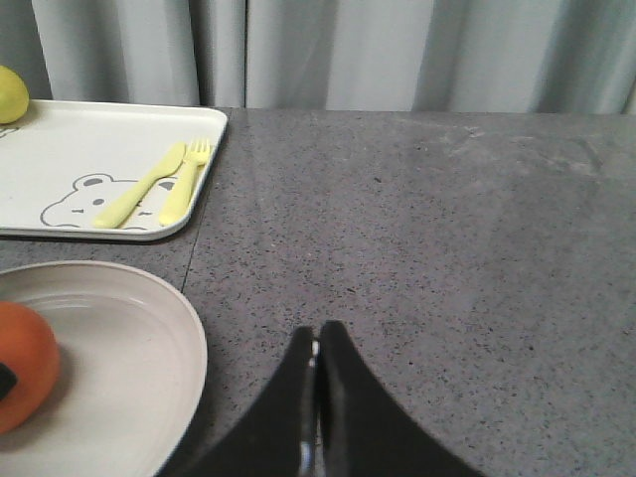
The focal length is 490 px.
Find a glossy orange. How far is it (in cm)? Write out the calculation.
Location: (30, 353)
Edges: (29, 309), (29, 415)
Span in the image = 415 - 309 = 106 px
Real span: about 5.5 cm
Distance from the camera = focal length * real span / span in the image = 490 * 5.5 / 106 = 25.4 cm
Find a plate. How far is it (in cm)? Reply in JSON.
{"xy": [115, 414], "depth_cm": 27.1}
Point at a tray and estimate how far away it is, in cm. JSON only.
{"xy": [72, 154], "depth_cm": 51.5}
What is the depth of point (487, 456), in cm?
26.2
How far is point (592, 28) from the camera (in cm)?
65.5
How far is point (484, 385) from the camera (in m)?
0.299
